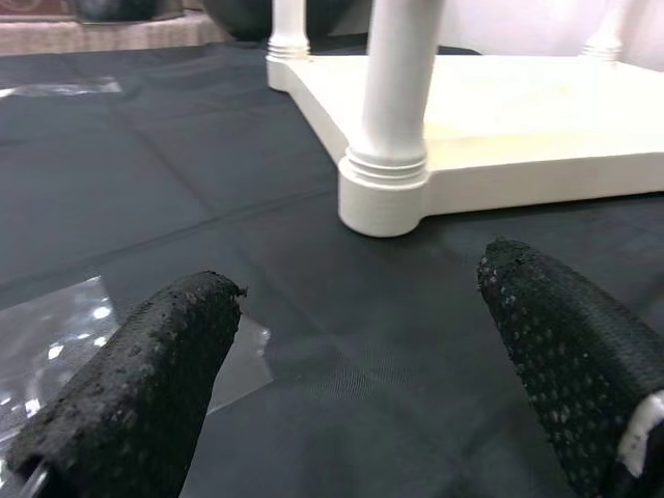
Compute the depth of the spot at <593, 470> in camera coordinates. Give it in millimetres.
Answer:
65 millimeters or so.
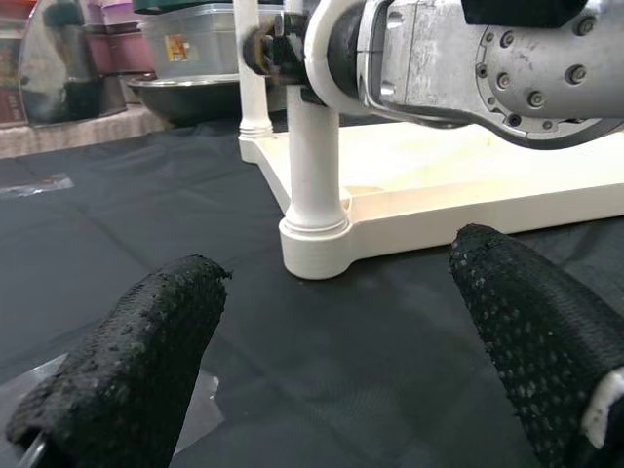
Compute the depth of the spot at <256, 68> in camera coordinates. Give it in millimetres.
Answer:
225 millimeters or so.
